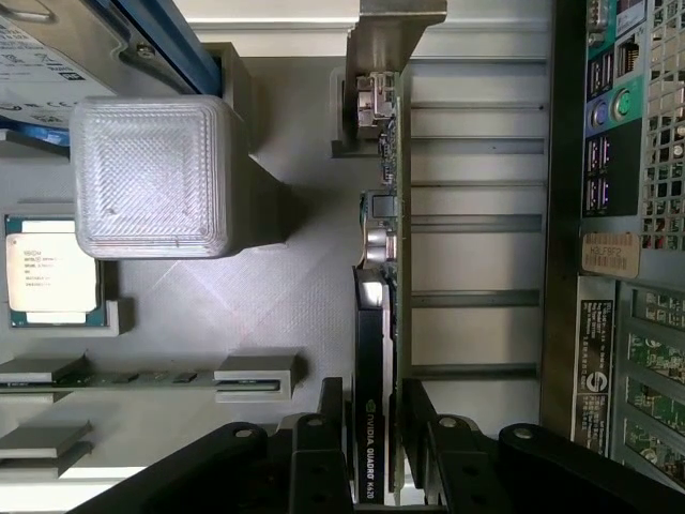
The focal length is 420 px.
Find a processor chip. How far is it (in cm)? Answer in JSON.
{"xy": [50, 273], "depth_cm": 19.7}
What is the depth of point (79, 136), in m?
0.072
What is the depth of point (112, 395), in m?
0.216
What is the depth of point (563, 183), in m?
0.196
